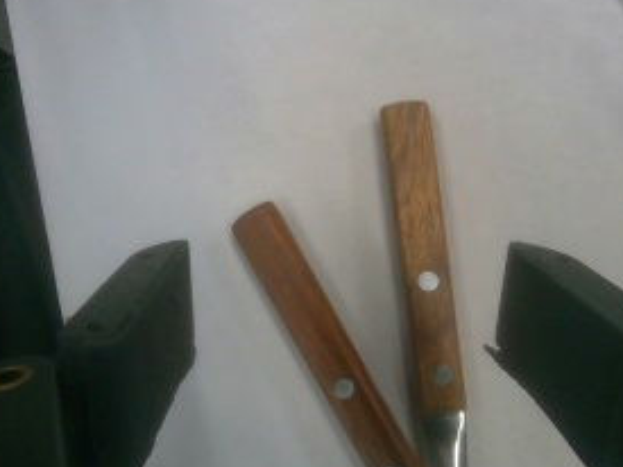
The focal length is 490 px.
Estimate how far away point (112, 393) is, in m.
0.067
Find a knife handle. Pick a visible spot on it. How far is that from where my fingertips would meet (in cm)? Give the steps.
Where the fingertips would meet: at (339, 276), depth ~ 11.2 cm
Knife handle: at (263, 234), depth ~ 15.5 cm
Forward = object depth - fingertip depth = 15.5 - 11.2 = 4.3 cm
Right of the fingertips ~ -2.0 cm
Down from the fingertips ~ -1.0 cm
Total distance = sqrt(forward**2 + right**2 + down**2) = sqrt(4.3**2 + (-2.0)**2 + (-1.0)**2) = 4.8 cm
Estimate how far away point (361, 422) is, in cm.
13.8
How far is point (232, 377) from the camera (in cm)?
15.6
